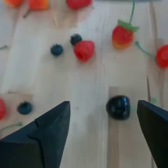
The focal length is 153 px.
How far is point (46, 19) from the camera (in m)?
0.21
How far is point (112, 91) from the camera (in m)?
0.17
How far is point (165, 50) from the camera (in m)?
0.16
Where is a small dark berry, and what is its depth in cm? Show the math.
Pixel: (118, 107)
Edges: (106, 107), (130, 107)
Size in pixels = 130 - 106 = 24 px
Actual size ~ 2.4 cm
Depth = focal length * actual size / size in pixels = 153 * 2.4 / 24 = 15.3 cm
